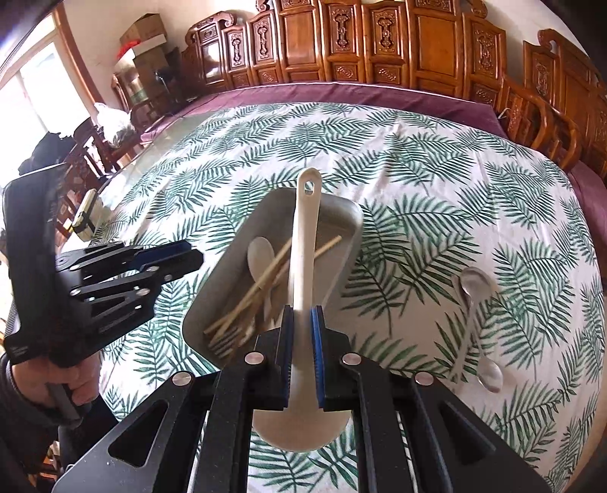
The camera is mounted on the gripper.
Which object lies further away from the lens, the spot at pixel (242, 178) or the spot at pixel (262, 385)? the spot at pixel (242, 178)
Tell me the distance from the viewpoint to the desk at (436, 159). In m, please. about 0.335 m
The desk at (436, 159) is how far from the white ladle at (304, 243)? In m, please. about 0.347 m
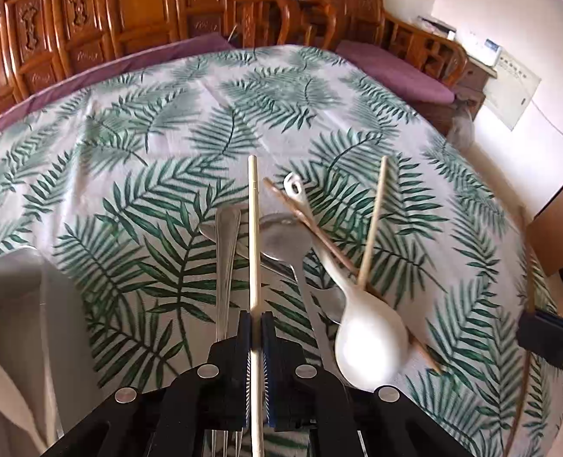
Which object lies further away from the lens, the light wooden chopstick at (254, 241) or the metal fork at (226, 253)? the metal fork
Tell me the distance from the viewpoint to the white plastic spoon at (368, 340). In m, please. about 0.139 m
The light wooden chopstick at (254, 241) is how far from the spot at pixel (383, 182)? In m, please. about 0.161 m
